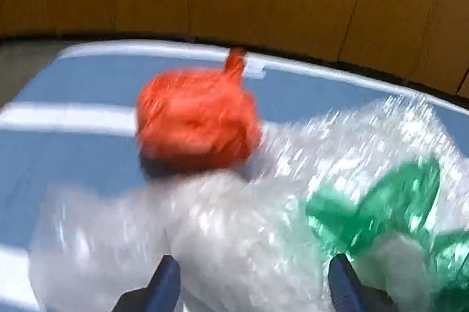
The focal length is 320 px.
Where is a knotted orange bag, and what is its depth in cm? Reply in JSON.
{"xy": [194, 119], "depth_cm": 15.2}
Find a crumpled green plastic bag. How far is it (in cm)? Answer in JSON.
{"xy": [468, 261], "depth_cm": 8.9}
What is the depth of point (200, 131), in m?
0.148
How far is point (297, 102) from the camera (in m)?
0.278
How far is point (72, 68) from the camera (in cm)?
26.5
